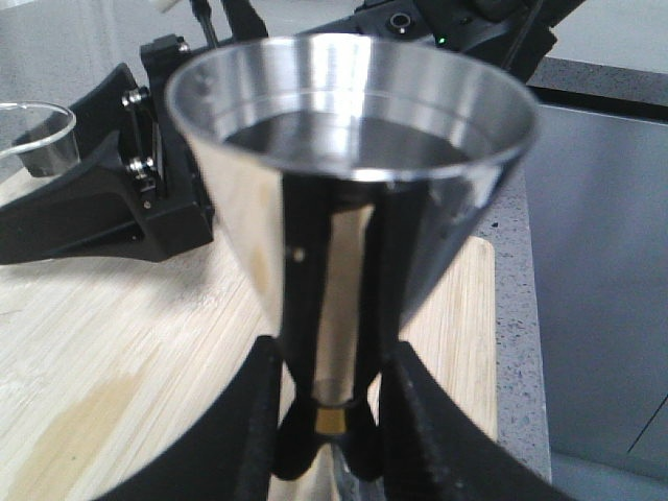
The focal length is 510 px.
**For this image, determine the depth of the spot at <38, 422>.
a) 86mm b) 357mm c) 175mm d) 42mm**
c

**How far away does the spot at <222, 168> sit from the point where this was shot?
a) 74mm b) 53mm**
a

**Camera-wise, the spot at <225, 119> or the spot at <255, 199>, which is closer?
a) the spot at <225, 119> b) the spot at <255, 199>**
b

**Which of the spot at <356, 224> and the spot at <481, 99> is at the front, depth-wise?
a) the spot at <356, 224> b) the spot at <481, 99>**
a

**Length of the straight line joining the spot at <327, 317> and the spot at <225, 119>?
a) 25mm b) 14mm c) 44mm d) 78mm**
c

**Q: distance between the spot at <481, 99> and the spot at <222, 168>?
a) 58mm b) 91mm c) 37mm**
a

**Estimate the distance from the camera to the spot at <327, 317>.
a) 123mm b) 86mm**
b

